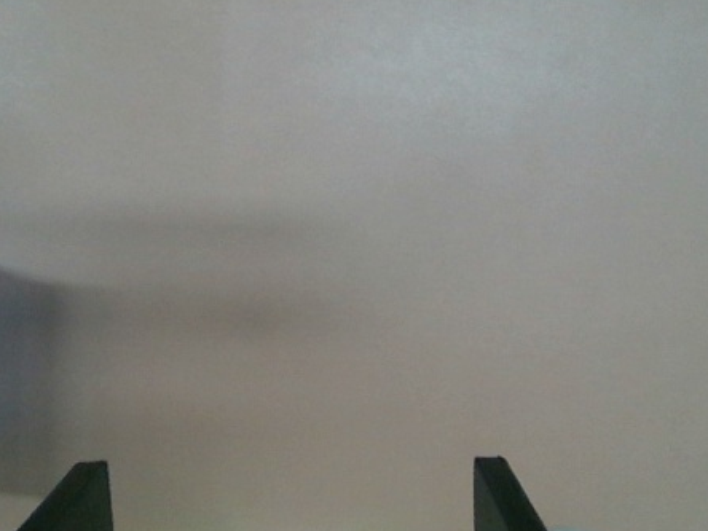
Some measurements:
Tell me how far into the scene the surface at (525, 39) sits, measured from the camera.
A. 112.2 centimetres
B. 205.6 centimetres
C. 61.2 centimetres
C

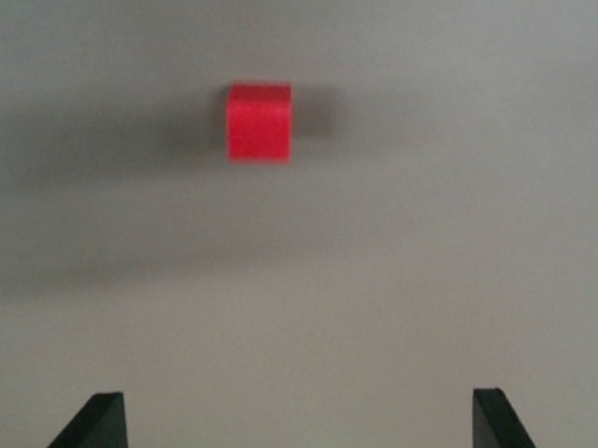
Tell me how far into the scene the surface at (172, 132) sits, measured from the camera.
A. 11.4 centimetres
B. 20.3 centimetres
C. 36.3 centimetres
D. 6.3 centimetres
C

